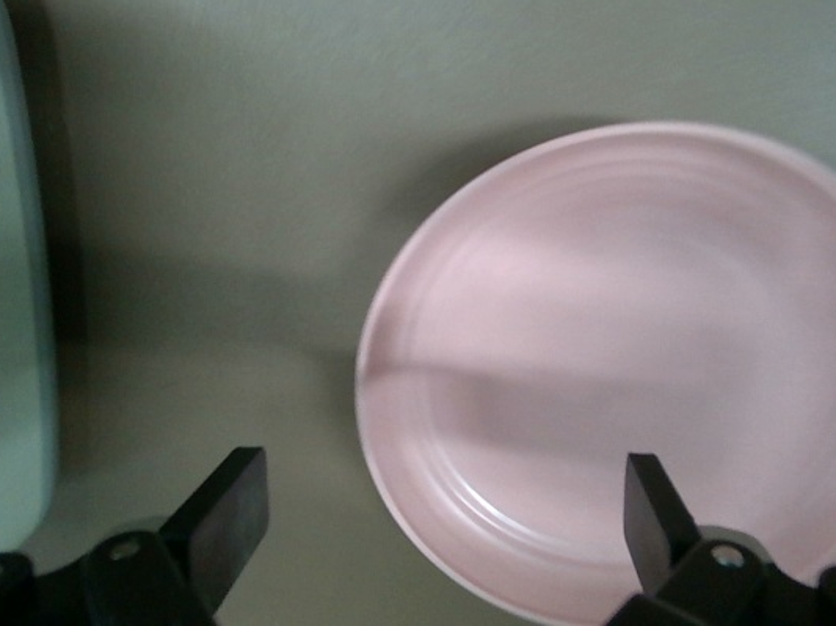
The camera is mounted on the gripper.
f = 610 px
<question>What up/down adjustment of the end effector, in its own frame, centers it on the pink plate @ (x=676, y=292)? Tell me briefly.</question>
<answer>You'd move 43 millimetres up.</answer>
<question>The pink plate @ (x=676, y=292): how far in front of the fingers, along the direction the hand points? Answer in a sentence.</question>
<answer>Along where the gripper points, the separation between its tips and the pink plate @ (x=676, y=292) is 65 millimetres.</answer>
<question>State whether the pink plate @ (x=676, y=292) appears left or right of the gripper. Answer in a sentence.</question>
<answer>To reach the pink plate @ (x=676, y=292), the hand has to go right.</answer>
